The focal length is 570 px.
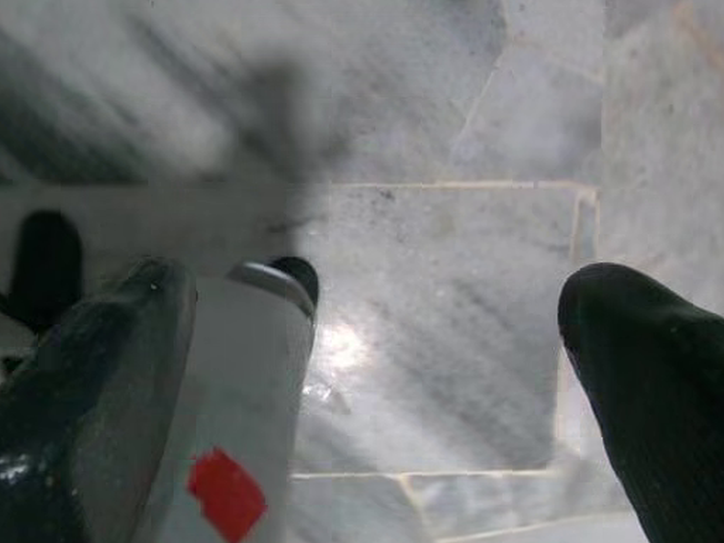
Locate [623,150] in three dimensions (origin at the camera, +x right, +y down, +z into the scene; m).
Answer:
(0.287, -0.134, 0.645)

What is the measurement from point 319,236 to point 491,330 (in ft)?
0.70

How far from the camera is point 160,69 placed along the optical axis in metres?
0.60

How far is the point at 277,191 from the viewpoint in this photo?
0.61 m

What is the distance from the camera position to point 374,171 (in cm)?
62.1

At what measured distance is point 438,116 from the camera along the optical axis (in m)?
0.62

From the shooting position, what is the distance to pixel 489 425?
65.3 centimetres

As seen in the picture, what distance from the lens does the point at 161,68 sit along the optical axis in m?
0.60

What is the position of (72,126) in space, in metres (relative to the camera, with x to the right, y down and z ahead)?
(-0.310, -0.156, 0.596)

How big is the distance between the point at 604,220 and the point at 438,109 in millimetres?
221

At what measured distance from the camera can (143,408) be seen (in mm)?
73

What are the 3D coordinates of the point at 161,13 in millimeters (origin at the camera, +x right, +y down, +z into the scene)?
(-215, -277, 596)

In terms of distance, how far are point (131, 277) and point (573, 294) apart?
7.3 centimetres

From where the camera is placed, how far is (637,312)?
8.2cm

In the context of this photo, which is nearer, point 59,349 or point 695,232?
point 59,349

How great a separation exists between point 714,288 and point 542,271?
0.20 m

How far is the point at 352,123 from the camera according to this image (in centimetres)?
61.5

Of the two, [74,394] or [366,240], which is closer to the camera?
[74,394]

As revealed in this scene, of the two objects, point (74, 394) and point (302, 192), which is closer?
point (74, 394)

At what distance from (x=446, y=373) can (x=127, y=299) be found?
0.59 m

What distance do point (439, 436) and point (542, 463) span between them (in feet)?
0.40
